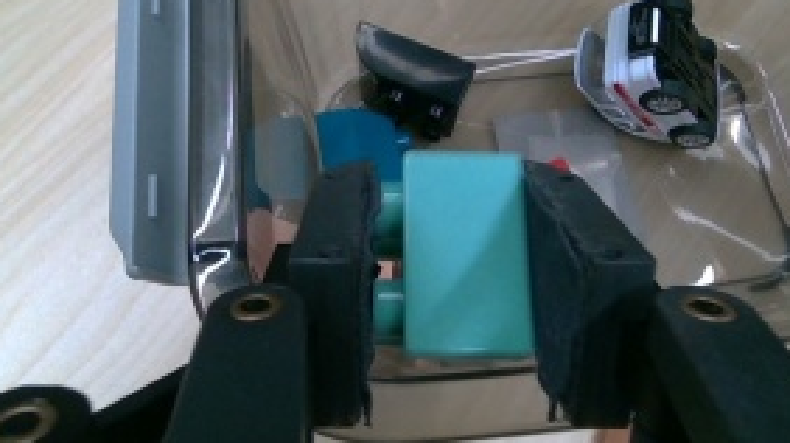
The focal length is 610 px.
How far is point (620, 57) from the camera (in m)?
0.21
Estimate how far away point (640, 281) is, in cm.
7.5
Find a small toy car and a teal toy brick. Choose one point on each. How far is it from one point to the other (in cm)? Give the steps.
Small toy car: at (645, 68), depth ~ 20.8 cm
Teal toy brick: at (469, 301), depth ~ 9.3 cm
Gap in the image plane ~ 9.4 cm
Depth gap = 20.8 - 9.3 = 11.5 cm
Straight-line distance = sqrt(gap in the image plane**2 + depth gap**2) = sqrt(9.4**2 + 11.5**2) = 14.9 cm
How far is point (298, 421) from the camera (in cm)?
5.5
